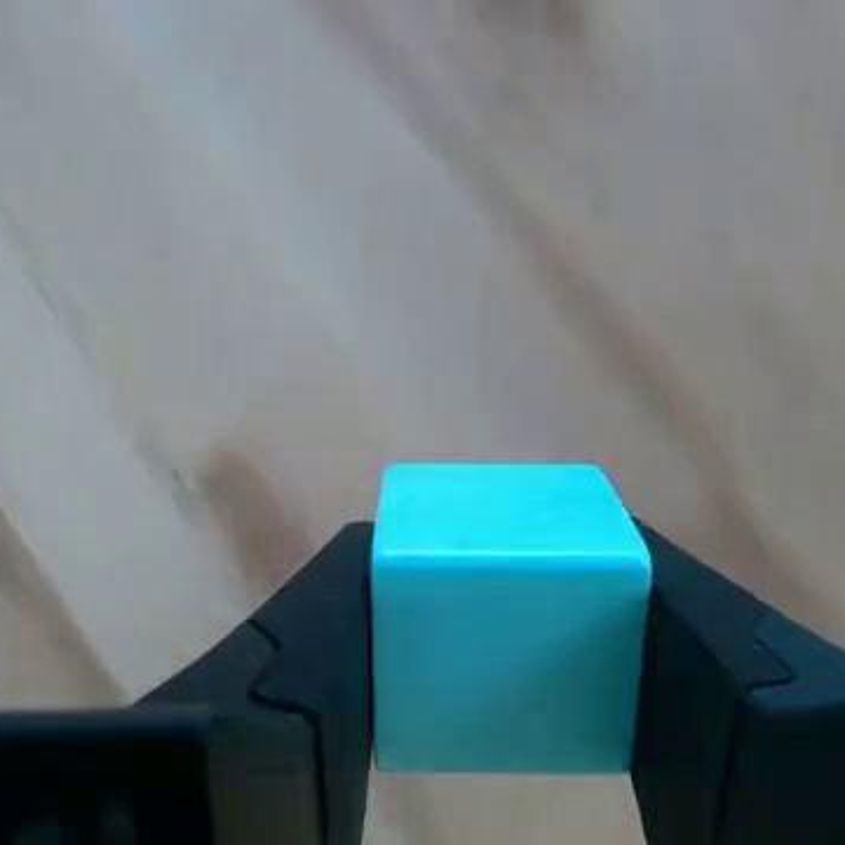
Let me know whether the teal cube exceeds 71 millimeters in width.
Nope.
